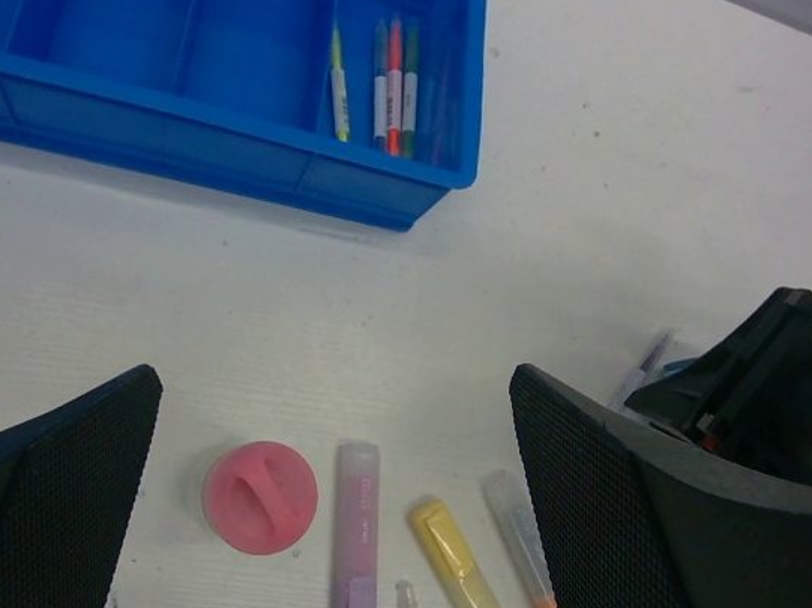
* **tool tip to the green pen at (x=409, y=113) along axis:** 30.1 cm.
* **end effector lateral offset to the yellow marker at (x=433, y=523):** 5.1 cm to the right.
* **tool tip to the yellow marker at (x=433, y=523) along axis:** 5.5 cm.
* **lateral correction for the green pen at (x=409, y=113):** 4.5 cm to the right.
